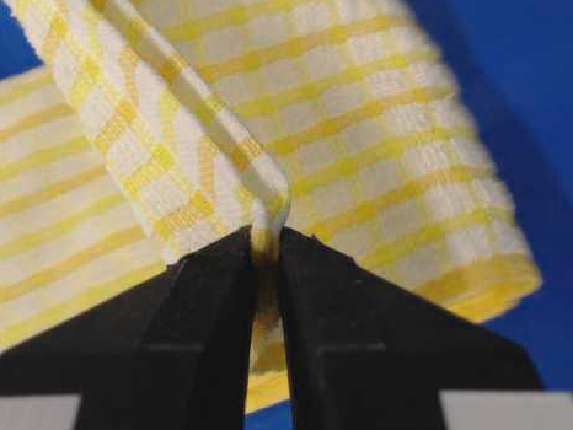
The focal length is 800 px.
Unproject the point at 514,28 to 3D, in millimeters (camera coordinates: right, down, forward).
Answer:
(72, -59, 254)

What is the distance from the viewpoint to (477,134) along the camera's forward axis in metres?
0.243

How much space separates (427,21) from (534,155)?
0.188 feet

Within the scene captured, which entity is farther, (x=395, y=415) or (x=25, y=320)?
(x=25, y=320)

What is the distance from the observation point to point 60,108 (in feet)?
0.838

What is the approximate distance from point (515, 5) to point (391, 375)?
203 millimetres

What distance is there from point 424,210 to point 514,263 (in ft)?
0.091

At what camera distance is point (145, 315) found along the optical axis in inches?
3.93

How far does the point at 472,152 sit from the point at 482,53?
4.0 cm

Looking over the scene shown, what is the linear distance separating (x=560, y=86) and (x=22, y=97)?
17.0 centimetres

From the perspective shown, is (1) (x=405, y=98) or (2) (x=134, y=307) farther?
(1) (x=405, y=98)

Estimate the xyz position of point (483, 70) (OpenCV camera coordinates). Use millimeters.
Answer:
(62, -45, 251)

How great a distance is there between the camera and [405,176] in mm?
225

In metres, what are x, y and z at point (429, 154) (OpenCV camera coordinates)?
(0.041, -0.017, 0.227)

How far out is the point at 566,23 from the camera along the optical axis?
9.88 inches

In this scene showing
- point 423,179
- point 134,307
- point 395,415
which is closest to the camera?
point 395,415

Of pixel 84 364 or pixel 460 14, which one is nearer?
pixel 84 364

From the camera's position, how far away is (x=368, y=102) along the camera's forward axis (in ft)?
0.774

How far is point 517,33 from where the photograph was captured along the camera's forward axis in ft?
0.830

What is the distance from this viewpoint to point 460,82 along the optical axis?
252mm

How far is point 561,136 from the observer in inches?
9.41

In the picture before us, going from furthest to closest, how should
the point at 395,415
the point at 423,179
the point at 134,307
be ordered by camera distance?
the point at 423,179, the point at 134,307, the point at 395,415

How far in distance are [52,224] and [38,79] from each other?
0.051m
